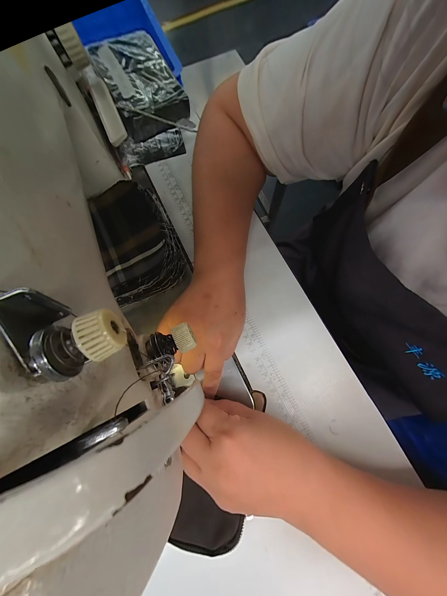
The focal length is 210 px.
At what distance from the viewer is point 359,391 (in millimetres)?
248

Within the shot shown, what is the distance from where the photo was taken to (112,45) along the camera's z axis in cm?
30.5

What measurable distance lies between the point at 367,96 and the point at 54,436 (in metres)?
0.27

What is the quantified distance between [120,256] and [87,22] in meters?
0.71

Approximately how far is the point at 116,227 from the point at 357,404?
1.152 feet

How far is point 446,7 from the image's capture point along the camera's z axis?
0.12m

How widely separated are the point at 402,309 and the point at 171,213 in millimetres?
302

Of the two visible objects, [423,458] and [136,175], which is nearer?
[136,175]

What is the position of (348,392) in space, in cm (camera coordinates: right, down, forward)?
(14.8, 11.1, 24.8)

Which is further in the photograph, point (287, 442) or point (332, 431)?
point (332, 431)

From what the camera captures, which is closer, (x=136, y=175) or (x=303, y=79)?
(x=303, y=79)

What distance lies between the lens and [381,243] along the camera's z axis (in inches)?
8.35

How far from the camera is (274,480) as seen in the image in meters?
0.16

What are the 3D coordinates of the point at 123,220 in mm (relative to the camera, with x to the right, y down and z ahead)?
(-119, -92, 250)

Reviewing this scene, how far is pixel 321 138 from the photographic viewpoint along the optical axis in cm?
20.7

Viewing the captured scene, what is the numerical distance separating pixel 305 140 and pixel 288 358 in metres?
0.24

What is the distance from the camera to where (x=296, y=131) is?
0.22 meters

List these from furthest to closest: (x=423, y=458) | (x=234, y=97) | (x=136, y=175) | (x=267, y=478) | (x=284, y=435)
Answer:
(x=423, y=458) → (x=136, y=175) → (x=234, y=97) → (x=284, y=435) → (x=267, y=478)

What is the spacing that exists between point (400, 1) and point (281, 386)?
31.6cm

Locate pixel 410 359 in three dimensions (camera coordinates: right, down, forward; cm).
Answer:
(19.9, 6.5, 22.3)

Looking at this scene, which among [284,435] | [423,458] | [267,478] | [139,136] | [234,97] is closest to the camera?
[267,478]

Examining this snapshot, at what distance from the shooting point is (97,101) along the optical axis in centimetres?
28.0

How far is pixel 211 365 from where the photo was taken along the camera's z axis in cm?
22.2
